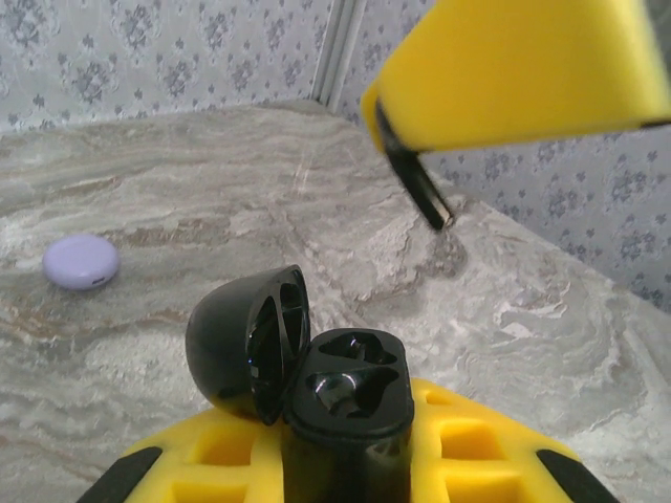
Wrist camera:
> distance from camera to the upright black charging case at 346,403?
approx. 70 mm
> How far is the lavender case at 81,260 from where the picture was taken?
approx. 301 mm
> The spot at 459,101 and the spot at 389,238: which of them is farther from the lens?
the spot at 389,238
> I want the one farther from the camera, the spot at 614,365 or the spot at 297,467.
the spot at 614,365
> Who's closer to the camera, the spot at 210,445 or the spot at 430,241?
the spot at 210,445
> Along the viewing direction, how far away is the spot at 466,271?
approx. 463 mm
